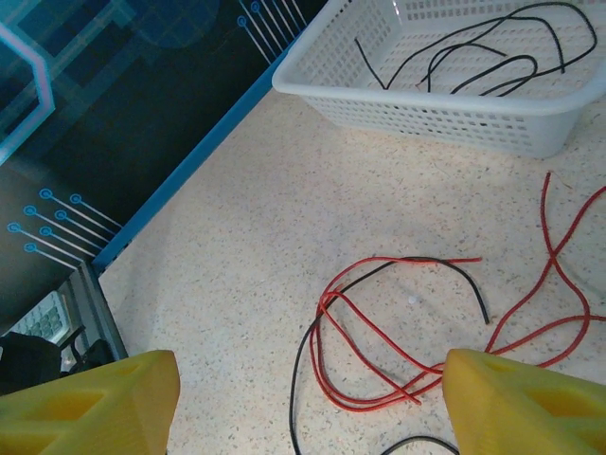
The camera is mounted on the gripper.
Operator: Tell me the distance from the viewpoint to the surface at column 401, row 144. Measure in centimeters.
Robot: 44.2 cm
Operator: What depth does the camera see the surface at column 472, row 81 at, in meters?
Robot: 0.426 m
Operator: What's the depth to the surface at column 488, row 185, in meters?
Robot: 0.359 m
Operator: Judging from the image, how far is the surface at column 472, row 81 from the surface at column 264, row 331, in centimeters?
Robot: 36.9 cm
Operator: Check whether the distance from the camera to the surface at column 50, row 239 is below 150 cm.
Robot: Yes
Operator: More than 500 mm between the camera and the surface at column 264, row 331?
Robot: No
